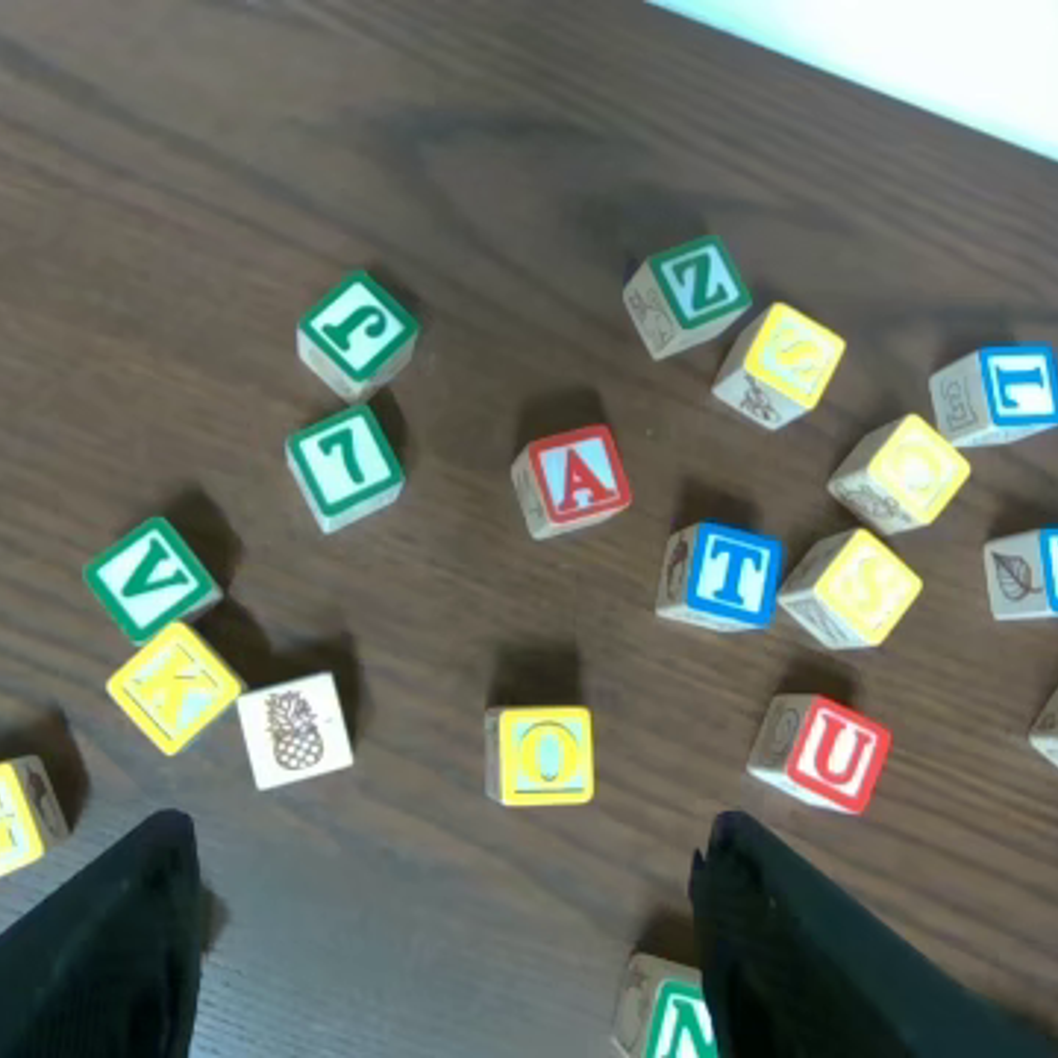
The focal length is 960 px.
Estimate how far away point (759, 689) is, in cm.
34.6
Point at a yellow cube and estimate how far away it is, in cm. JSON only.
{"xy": [536, 733], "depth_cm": 30.3}
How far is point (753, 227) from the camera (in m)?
0.377
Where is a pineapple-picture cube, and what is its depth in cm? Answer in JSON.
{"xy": [289, 715], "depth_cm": 29.4}
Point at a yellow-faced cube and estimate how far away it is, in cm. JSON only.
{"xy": [177, 686], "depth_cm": 29.2}
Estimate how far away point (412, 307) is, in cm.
35.4
